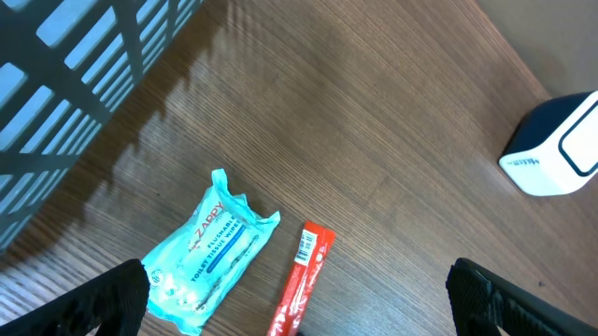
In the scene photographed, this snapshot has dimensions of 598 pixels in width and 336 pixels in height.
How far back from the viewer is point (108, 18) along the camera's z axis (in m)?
0.111

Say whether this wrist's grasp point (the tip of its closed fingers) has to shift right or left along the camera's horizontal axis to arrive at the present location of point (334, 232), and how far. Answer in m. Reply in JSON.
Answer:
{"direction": "right", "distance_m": 0.036}

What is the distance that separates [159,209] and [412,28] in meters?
0.352

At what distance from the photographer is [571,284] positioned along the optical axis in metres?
0.463

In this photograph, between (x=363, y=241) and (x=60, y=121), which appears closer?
(x=60, y=121)

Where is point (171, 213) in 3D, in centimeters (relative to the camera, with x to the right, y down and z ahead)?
(-11.4, 4.0, 26.8)

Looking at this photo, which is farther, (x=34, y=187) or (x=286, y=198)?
(x=286, y=198)

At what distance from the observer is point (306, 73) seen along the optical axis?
31.9cm

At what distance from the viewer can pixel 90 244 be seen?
0.247 m

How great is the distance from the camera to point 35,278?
0.233 metres

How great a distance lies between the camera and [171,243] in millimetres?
243

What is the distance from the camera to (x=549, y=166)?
370 mm

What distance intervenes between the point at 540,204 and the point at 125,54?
54.3 cm

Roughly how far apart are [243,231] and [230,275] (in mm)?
40

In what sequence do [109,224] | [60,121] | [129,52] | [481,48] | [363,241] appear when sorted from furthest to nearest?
[481,48], [363,241], [109,224], [129,52], [60,121]

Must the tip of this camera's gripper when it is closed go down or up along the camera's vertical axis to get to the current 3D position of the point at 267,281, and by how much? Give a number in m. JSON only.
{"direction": "down", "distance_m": 0.077}

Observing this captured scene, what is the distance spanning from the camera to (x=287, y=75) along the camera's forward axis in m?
0.312

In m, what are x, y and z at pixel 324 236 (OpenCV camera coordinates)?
(0.025, 0.070, 0.310)

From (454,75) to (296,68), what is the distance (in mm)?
220

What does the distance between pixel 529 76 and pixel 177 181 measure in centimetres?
50.4

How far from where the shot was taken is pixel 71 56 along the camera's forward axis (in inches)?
4.13

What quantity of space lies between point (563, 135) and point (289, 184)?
33.6cm

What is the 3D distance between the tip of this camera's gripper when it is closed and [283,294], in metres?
0.226

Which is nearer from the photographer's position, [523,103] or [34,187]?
[34,187]

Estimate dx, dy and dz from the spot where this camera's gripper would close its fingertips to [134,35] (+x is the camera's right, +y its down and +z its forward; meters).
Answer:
(-0.079, -0.099, 0.050)

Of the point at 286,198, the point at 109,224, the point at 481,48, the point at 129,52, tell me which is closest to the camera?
the point at 129,52

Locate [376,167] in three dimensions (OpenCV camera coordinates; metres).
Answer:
(0.087, -0.001, 0.346)
